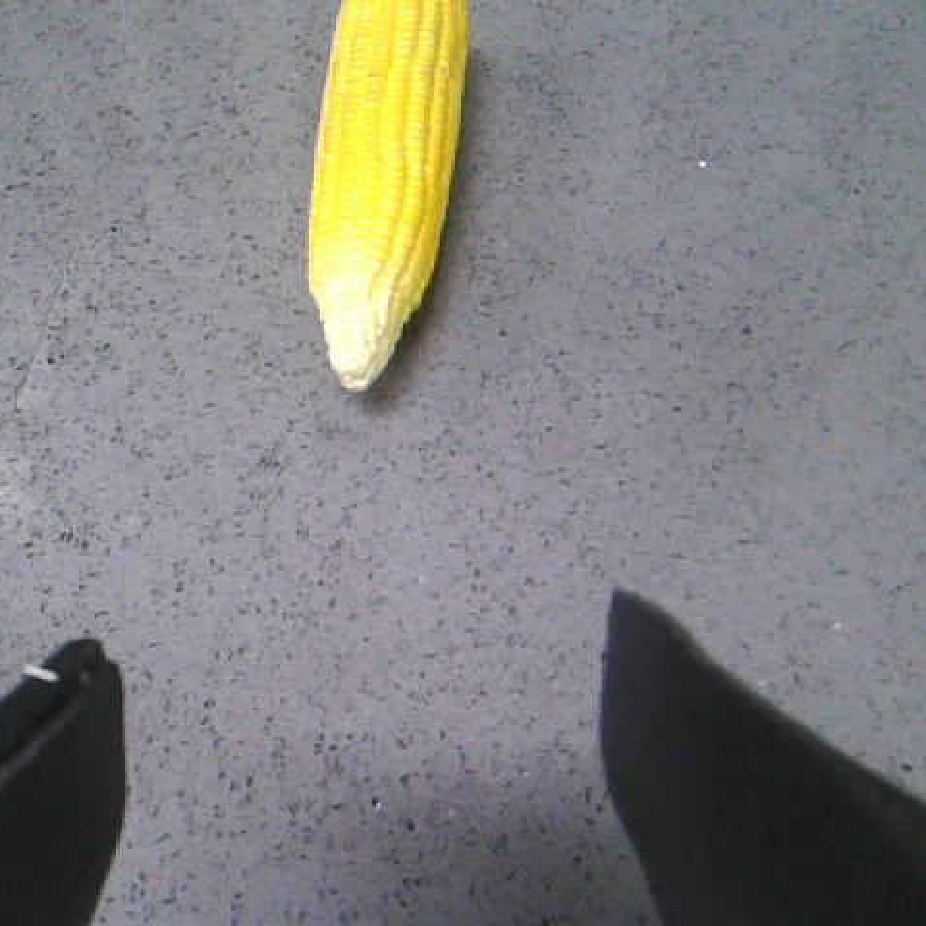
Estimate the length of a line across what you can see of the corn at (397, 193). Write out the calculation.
True size ~ 4.4 cm
Edge pixels: (315, 181), (446, 201)
Size in pixels = sqrt((446 - 315)**2 + (201 - 181)**2) = 133 px
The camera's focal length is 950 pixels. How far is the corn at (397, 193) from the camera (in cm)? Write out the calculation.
Distance from the camera = focal length * true size / size in pixels = 950 * 4.4 / 133 = 31.4 cm
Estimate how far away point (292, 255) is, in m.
0.341
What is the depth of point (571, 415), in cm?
30.7
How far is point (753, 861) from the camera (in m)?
0.080
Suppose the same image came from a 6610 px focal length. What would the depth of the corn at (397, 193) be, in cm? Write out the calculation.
Distance from the camera = focal length * true size / size in pixels = 6610 * 4.4 / 133 = 218.7 cm
